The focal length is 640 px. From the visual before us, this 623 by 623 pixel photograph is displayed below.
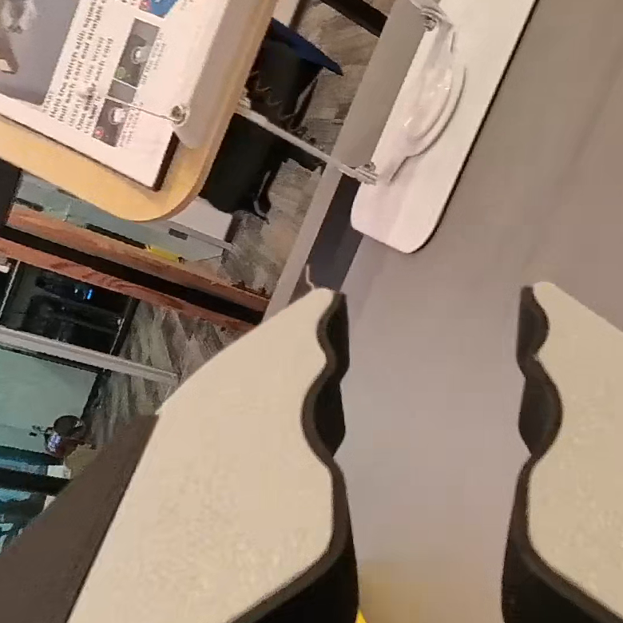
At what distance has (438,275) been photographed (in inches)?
16.97

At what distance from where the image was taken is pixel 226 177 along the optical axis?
2037 mm

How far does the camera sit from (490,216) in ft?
1.298

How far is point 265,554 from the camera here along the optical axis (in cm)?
7.2

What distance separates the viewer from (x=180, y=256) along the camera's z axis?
4781 mm
